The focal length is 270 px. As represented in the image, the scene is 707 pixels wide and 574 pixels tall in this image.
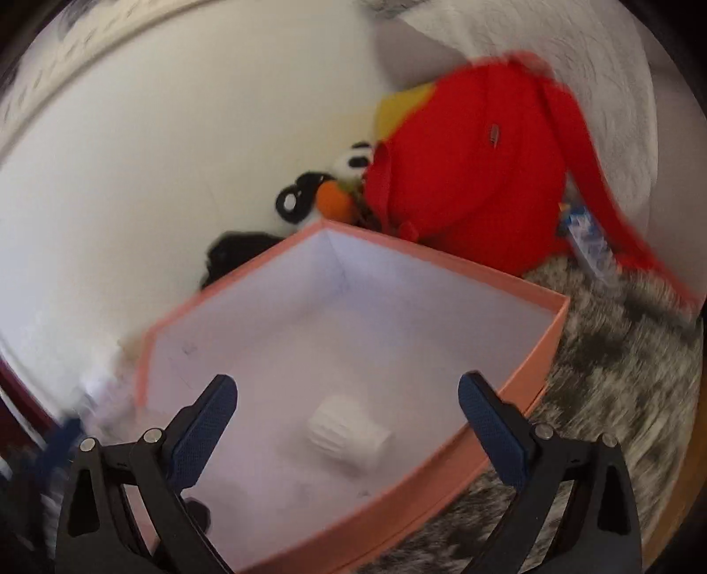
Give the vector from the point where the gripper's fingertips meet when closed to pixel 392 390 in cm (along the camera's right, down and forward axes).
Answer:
(4.9, 6.2, 15.4)

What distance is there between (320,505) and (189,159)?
723mm

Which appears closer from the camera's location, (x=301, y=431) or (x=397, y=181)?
(x=301, y=431)

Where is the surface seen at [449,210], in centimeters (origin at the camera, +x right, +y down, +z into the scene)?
(14.6, -12.7, 35.3)

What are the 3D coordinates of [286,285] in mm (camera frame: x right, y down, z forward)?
(-90, -21, 395)

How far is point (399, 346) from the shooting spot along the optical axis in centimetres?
32.6

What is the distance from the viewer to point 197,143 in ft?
1.687

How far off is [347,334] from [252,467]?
8.56 inches

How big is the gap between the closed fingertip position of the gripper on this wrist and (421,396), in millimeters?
166

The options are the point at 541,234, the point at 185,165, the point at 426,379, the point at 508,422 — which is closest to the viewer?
the point at 508,422

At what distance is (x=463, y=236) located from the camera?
0.357 m

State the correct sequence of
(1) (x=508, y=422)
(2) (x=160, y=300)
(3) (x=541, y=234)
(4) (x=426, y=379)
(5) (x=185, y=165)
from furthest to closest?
(2) (x=160, y=300), (5) (x=185, y=165), (3) (x=541, y=234), (4) (x=426, y=379), (1) (x=508, y=422)

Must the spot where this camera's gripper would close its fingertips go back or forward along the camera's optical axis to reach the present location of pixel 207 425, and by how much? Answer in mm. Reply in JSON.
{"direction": "back", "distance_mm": 50}

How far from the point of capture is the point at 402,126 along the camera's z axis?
403mm

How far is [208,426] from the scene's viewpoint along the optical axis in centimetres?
8.0

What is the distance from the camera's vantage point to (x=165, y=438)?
6.2cm

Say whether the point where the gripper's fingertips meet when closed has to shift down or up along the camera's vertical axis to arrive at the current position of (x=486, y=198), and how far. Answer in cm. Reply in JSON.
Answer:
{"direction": "up", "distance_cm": 18.0}

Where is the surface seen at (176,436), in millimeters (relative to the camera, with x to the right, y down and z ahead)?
(-53, 42, 64)

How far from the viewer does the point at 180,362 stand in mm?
341

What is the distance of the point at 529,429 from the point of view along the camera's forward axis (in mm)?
63

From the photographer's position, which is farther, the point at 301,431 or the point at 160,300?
the point at 160,300

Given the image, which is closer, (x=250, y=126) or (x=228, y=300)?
(x=228, y=300)

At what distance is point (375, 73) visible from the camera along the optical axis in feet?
2.046

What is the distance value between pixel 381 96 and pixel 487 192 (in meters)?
0.594

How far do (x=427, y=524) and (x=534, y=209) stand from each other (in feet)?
1.340

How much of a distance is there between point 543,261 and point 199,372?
1.835ft

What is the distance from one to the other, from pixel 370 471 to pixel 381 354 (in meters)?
0.147
